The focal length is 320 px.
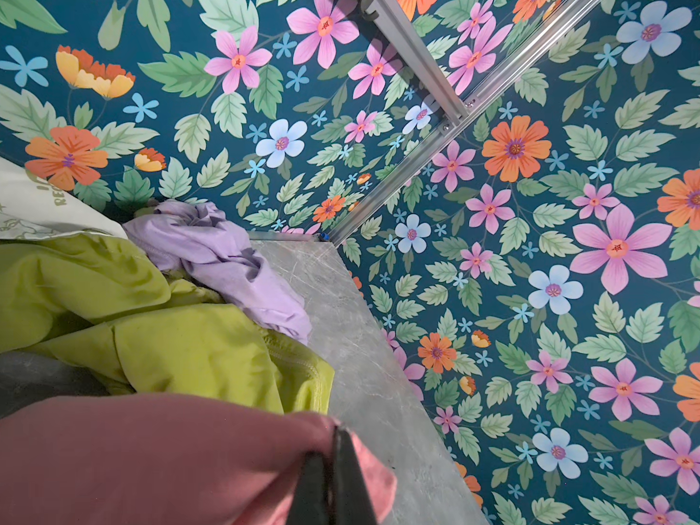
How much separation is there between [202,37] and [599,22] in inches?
26.34

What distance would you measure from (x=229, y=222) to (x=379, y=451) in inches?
16.56

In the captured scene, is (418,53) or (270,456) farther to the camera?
(418,53)

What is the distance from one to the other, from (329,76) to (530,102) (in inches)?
17.00

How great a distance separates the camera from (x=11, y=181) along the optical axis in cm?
25.3

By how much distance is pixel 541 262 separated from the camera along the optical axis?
0.649 meters

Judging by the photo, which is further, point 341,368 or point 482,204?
point 482,204

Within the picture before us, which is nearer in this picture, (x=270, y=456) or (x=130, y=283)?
(x=270, y=456)

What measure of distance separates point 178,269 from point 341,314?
375mm

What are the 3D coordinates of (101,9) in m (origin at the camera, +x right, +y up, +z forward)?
(-0.209, 0.199, 0.263)

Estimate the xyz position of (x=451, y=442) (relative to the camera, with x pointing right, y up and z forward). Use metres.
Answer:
(0.234, -0.391, 0.754)

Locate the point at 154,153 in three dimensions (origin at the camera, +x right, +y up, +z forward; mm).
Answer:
(-245, 128, 393)

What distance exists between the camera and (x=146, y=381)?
0.838 feet

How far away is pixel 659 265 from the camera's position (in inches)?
22.08

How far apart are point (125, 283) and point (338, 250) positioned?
0.644 meters

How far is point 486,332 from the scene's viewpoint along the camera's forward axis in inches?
27.84

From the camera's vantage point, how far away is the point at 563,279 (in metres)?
0.632

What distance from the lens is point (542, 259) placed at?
648mm

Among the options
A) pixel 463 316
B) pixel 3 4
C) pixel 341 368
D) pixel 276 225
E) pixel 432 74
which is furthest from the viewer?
pixel 463 316

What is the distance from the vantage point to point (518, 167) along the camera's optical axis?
663 mm

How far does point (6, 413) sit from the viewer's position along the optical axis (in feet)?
0.820

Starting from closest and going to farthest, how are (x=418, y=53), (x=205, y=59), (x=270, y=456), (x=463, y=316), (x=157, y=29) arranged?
(x=270, y=456)
(x=157, y=29)
(x=205, y=59)
(x=418, y=53)
(x=463, y=316)

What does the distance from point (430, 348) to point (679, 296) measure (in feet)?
1.427
